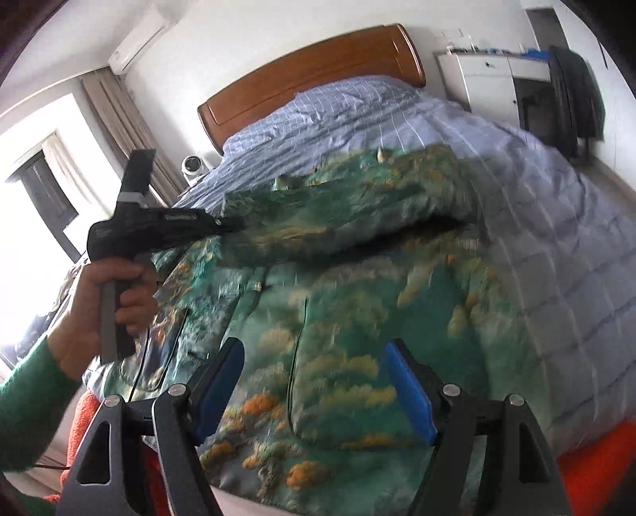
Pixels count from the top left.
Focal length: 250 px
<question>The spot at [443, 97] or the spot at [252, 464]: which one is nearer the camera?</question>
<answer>the spot at [252, 464]</answer>
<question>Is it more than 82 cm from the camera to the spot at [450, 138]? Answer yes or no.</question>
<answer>no</answer>
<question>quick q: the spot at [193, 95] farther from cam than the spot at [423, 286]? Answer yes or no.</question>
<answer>yes</answer>
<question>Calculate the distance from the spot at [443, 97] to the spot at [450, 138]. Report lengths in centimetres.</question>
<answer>163 cm</answer>
